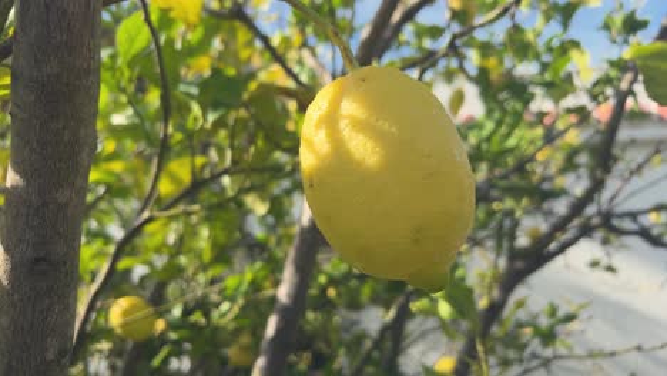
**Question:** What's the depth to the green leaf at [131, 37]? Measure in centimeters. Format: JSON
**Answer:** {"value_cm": 98.5}

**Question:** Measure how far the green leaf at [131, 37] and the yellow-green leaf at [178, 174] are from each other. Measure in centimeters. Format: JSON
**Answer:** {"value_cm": 28.7}

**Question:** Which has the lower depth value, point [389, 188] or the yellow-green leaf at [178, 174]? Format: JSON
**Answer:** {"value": "point [389, 188]"}

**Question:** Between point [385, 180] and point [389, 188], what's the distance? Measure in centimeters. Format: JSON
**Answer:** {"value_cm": 0.6}

